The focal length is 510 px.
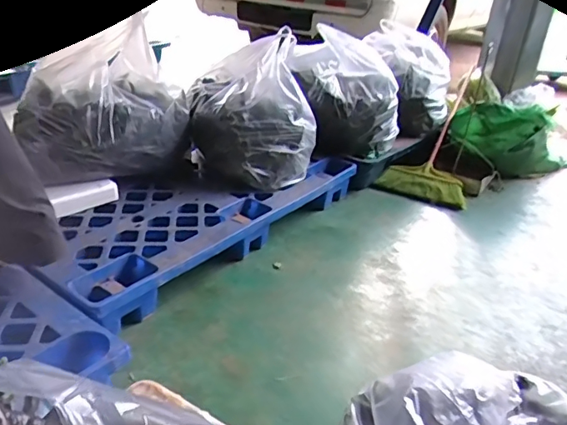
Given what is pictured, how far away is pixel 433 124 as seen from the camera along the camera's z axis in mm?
2297

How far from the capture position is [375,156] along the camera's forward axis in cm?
209.8

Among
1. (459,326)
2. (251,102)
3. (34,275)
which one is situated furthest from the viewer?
(251,102)

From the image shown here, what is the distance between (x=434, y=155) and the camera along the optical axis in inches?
88.27

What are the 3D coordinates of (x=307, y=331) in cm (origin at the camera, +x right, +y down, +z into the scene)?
(6.3, 31.3, 135.2)

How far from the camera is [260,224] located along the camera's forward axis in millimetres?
1589

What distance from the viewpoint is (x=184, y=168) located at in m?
1.812

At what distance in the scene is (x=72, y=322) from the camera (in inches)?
43.72

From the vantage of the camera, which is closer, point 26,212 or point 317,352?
point 26,212

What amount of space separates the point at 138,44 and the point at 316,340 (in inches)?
40.03

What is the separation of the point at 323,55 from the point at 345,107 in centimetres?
23.5

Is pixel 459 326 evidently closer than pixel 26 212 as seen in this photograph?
No

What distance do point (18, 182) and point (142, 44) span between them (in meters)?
0.666

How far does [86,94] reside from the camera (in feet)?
4.934

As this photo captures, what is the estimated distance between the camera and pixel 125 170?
1.605 m

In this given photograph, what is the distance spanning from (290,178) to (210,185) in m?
0.286

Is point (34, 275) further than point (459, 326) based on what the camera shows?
No

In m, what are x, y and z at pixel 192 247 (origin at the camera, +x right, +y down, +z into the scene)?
(-0.251, 0.097, 1.408)

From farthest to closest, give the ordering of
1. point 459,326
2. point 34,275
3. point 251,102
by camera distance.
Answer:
point 251,102 > point 459,326 > point 34,275

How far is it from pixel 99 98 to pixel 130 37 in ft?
0.684

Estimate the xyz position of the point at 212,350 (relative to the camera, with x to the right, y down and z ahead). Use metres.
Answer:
(-0.177, 0.342, 1.273)

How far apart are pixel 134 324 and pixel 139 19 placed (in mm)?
879

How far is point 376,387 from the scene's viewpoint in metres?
0.874
